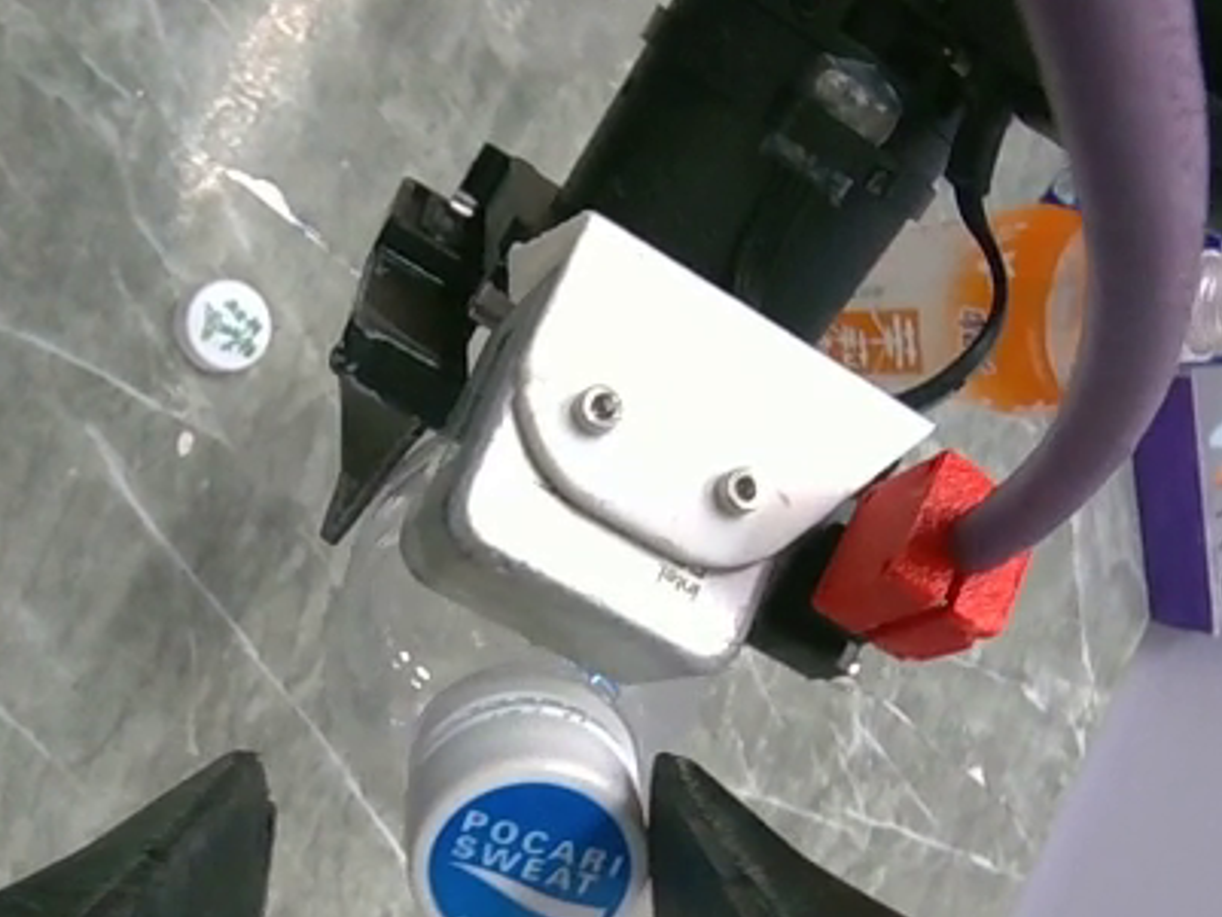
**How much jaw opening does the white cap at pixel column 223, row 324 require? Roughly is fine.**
3 cm

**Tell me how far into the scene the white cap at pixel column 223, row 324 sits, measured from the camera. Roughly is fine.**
39 cm

